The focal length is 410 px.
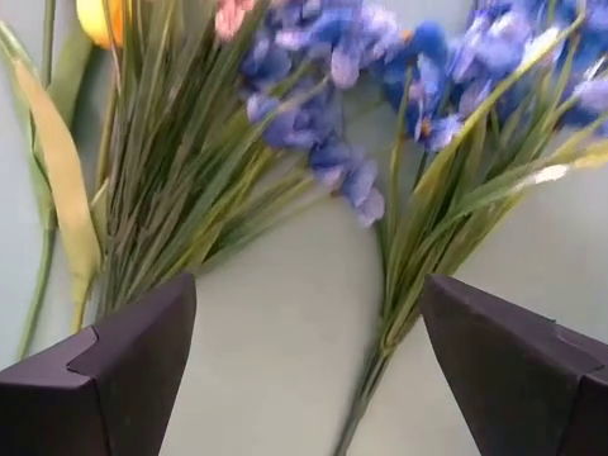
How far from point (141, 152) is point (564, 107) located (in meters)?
0.165

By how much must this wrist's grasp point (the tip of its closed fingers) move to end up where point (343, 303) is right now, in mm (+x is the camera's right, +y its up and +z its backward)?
(14, -17, -84)

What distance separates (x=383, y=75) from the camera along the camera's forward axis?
0.173 metres

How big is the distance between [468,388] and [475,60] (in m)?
0.120

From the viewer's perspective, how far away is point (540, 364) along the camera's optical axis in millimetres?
69

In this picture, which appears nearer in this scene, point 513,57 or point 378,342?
point 513,57

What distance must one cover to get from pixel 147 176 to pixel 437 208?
123 mm

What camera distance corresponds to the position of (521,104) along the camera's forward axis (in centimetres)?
16.0

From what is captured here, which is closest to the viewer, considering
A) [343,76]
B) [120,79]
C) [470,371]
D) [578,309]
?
[470,371]

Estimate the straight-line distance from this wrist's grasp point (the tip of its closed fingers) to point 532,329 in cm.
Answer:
5.0

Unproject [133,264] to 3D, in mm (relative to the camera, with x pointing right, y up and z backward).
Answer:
(-76, -16, -179)

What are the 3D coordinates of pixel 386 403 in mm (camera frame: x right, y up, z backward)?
(38, -82, -194)

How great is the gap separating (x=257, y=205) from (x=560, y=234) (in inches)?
5.31

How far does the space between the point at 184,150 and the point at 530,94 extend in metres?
0.136

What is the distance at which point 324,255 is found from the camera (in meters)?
0.194

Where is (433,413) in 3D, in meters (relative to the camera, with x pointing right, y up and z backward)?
(0.059, -0.085, -0.193)

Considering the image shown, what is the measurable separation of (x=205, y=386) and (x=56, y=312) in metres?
0.085

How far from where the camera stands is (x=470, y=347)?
3.45 inches

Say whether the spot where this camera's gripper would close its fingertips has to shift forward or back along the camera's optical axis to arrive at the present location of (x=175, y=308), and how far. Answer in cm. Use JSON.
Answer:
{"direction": "back", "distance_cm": 2.3}

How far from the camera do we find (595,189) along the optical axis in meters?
0.186

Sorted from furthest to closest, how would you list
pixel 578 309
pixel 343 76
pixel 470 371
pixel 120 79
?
1. pixel 578 309
2. pixel 120 79
3. pixel 343 76
4. pixel 470 371

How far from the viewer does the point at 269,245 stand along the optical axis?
0.195 m

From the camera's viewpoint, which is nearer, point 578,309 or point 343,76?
point 343,76

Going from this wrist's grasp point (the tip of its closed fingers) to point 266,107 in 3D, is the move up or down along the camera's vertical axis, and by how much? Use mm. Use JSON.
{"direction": "up", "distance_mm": 62}

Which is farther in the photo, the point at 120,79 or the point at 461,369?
the point at 120,79

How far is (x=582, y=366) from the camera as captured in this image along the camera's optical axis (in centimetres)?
6.4

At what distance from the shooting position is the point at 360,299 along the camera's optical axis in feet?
0.636
